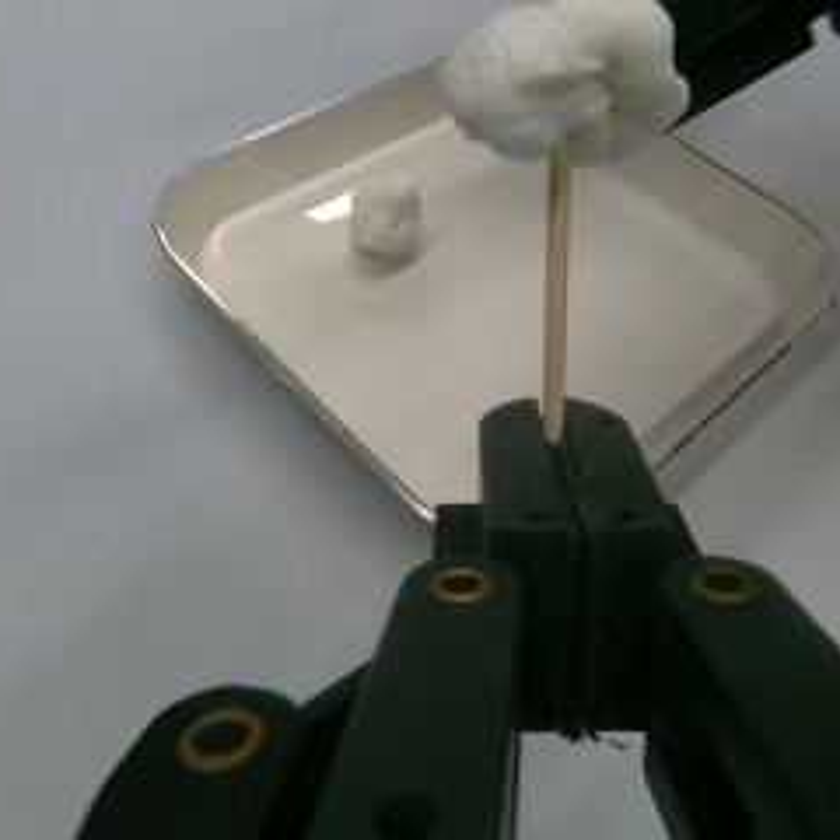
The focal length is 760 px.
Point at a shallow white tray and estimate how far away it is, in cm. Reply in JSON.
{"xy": [400, 341], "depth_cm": 20.4}
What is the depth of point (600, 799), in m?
0.145
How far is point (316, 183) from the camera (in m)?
0.237
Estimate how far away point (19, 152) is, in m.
0.236
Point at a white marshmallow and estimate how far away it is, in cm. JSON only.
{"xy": [383, 201], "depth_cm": 20.6}
